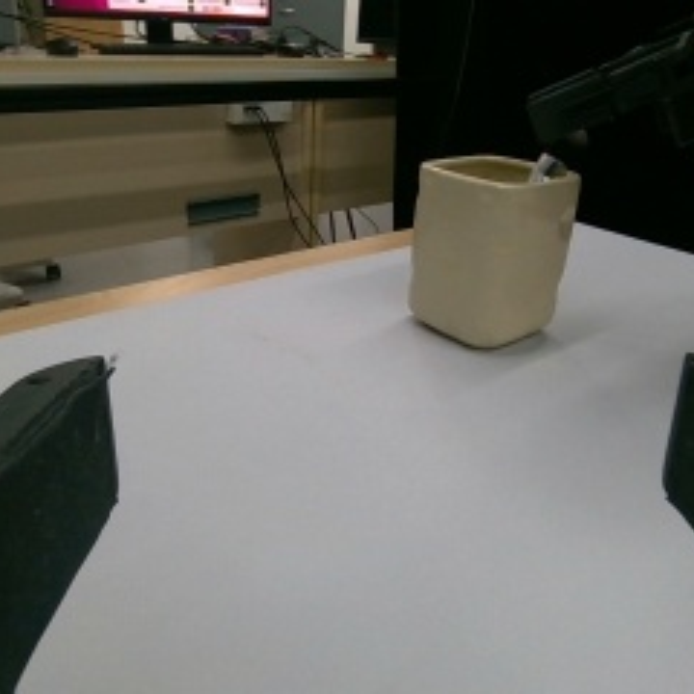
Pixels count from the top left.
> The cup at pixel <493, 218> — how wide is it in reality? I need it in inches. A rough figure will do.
4 in
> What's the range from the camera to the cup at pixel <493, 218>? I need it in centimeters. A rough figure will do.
36 cm
